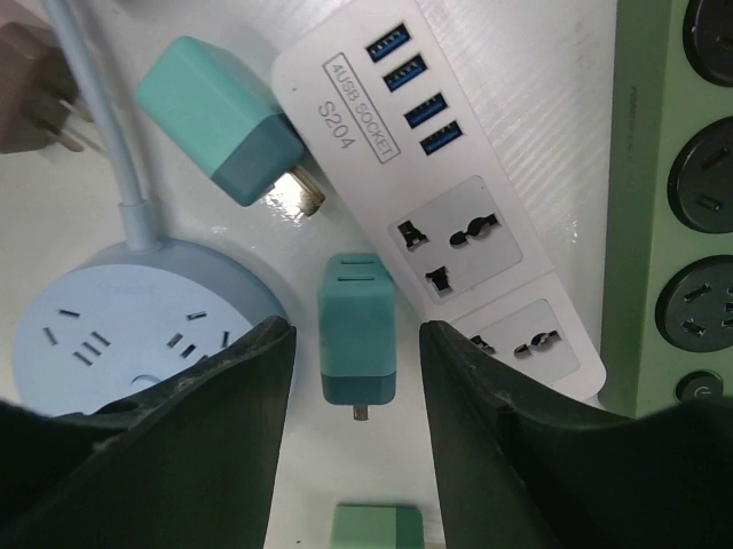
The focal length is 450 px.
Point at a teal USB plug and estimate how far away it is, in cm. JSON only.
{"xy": [357, 288], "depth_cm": 14.8}
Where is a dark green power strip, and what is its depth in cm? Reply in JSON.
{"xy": [668, 302], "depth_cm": 15.2}
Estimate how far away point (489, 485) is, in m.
0.070
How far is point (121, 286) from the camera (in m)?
0.159
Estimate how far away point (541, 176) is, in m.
0.168
